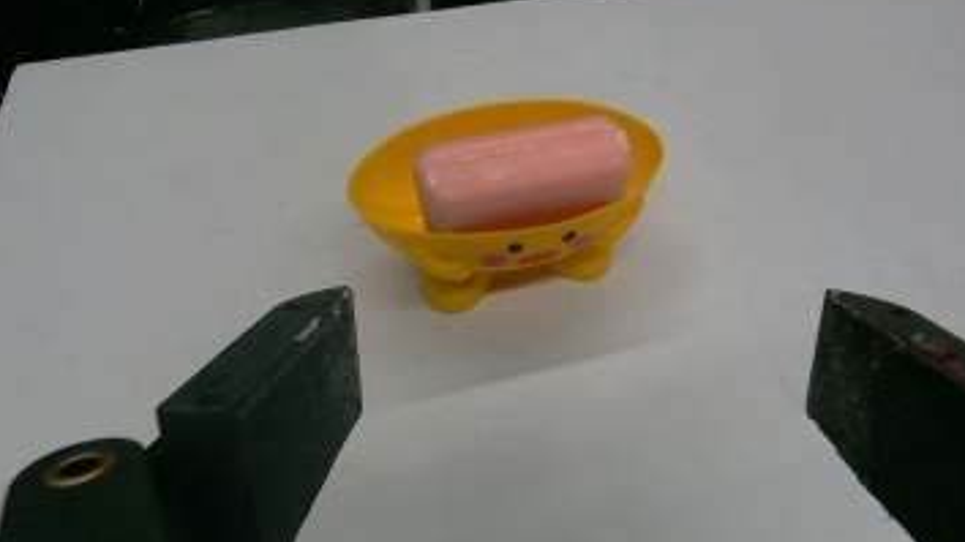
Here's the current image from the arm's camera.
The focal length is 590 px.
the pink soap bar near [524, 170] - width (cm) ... 3.3
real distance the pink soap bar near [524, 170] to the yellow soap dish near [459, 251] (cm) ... 3.8
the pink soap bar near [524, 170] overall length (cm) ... 7.5
